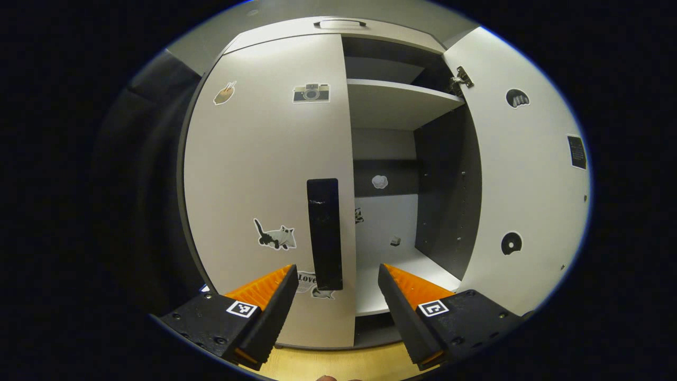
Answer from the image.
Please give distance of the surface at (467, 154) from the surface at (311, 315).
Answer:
42.0 cm
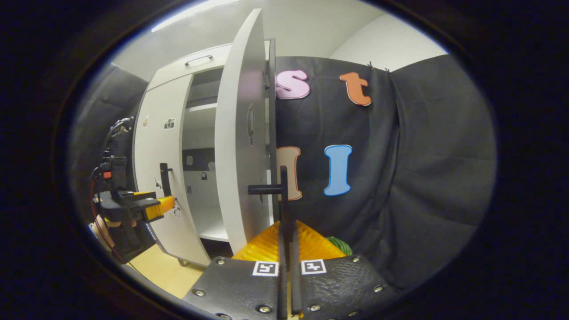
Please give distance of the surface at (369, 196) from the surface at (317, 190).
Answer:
33.7 cm
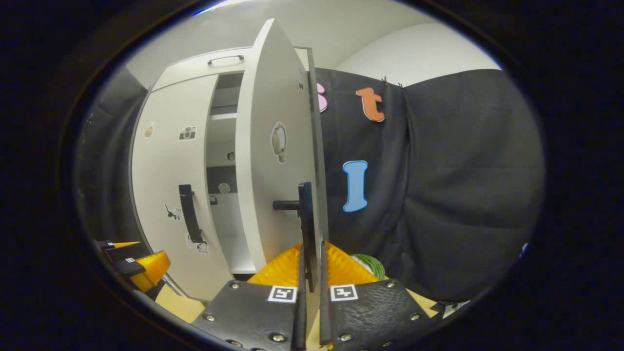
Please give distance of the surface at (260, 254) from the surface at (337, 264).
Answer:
6.1 cm
